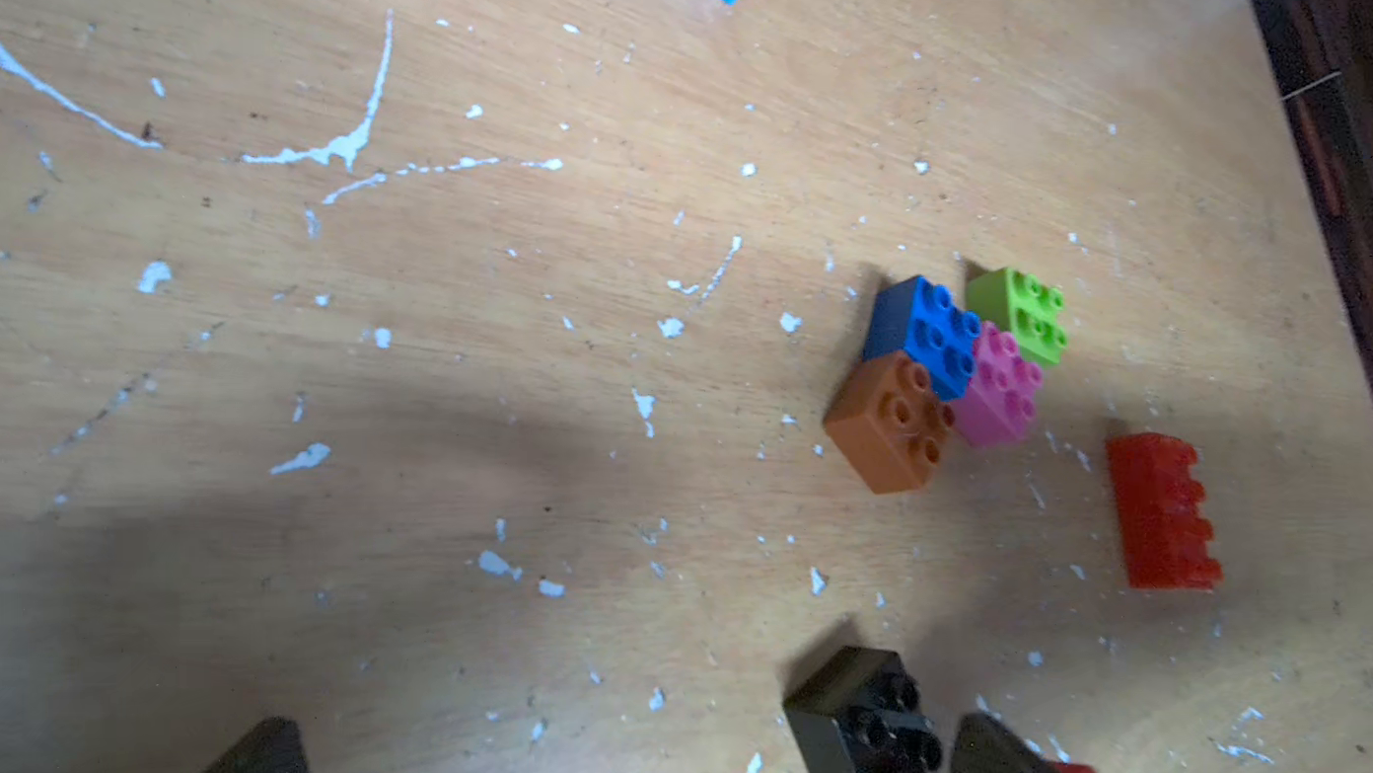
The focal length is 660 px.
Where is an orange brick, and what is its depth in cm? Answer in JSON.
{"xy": [889, 424], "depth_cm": 20.9}
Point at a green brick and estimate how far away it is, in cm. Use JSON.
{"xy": [1007, 296], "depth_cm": 26.5}
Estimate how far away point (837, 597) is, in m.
0.21
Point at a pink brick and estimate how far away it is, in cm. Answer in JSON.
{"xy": [994, 411], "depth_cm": 24.2}
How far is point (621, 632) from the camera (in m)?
0.17
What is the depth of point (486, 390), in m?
0.17
